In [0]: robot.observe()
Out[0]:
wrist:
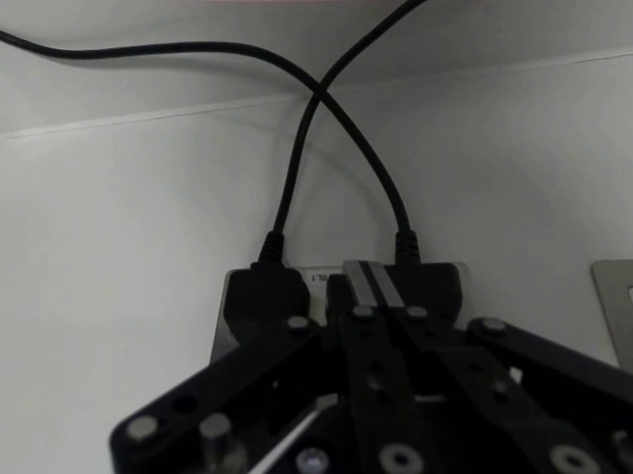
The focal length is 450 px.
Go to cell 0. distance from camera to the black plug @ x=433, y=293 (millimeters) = 231
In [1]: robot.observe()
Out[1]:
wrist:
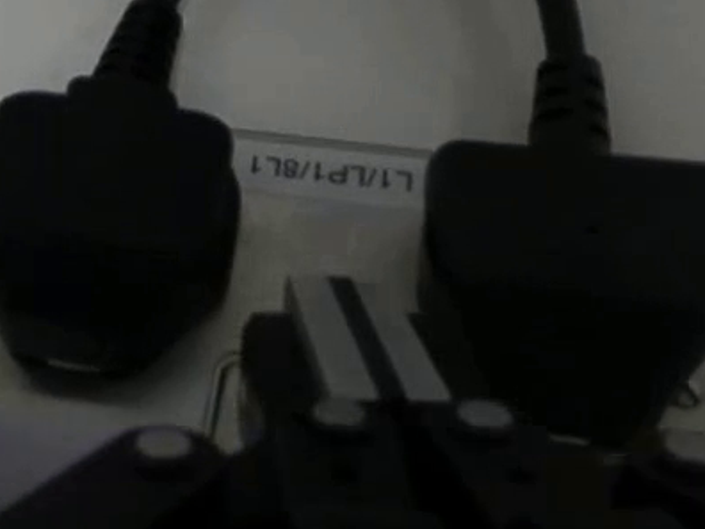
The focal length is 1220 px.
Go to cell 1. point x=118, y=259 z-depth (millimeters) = 198
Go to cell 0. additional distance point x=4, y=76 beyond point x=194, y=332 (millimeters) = 92
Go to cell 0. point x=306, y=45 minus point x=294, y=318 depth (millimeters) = 205
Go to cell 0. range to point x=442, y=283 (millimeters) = 233
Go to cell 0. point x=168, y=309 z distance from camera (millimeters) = 285
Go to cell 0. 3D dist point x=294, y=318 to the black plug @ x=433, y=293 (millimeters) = 124
